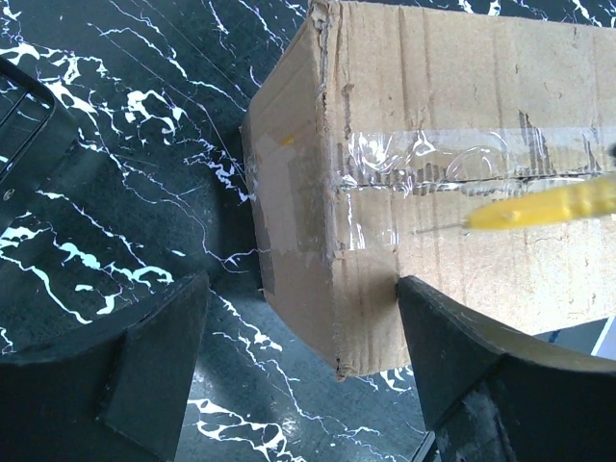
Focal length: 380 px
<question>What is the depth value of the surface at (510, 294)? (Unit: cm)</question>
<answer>Around 16.7 cm.</answer>
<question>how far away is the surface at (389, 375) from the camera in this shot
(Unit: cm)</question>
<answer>34.9 cm, roughly.</answer>
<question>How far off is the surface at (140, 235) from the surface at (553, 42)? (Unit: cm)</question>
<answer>Looks like 27.8 cm.</answer>
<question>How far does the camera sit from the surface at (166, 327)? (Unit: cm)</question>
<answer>Roughly 10.5 cm from the viewpoint.</answer>
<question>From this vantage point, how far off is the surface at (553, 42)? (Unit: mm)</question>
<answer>Approximately 170 mm.</answer>
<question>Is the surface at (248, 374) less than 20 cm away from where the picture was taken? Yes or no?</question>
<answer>No</answer>
